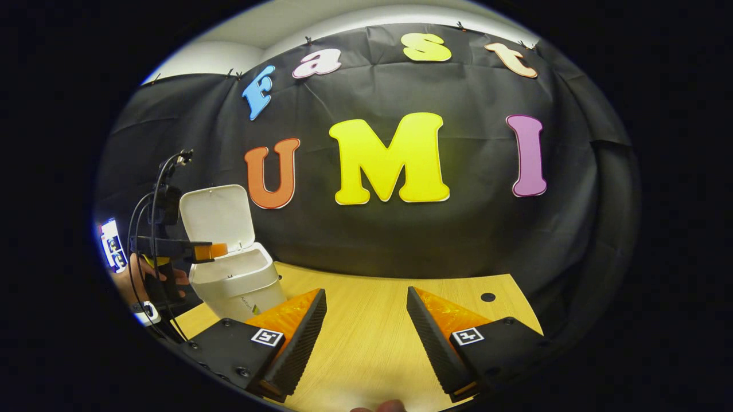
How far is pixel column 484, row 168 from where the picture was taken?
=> Roughly 0.449 m.
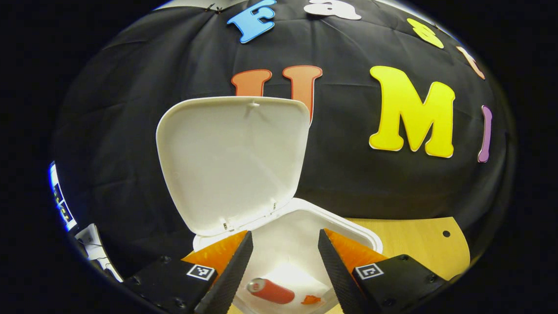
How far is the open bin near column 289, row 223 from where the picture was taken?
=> Roughly 0.262 m.
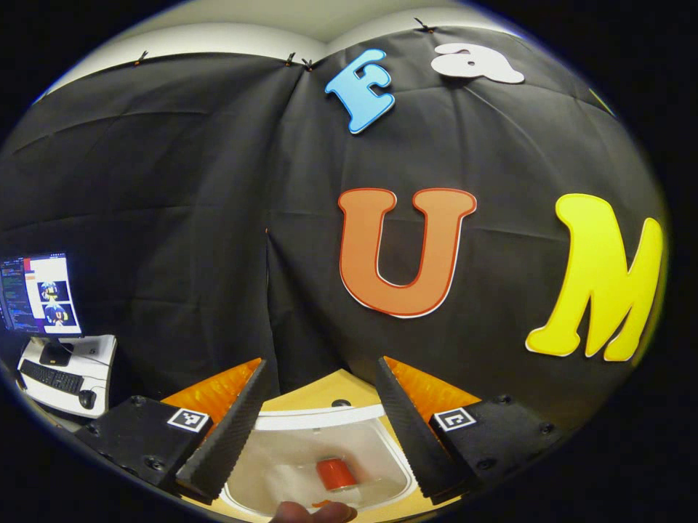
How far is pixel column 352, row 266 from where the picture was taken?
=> Roughly 0.547 m.
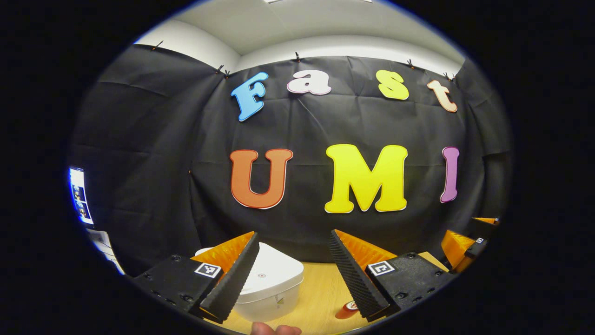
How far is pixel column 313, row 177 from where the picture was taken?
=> Roughly 0.577 m.
